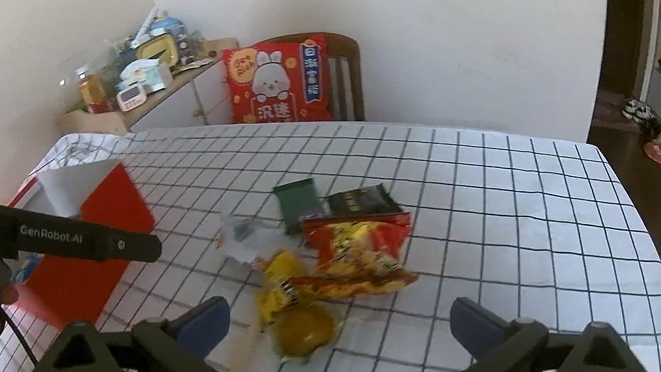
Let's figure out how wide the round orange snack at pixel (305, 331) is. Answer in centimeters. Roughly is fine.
5 centimeters
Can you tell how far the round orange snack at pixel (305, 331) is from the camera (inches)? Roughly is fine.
10 inches
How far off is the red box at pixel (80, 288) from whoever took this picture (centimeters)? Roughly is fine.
31 centimeters
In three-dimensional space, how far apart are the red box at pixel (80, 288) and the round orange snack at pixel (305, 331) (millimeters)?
270 millimeters
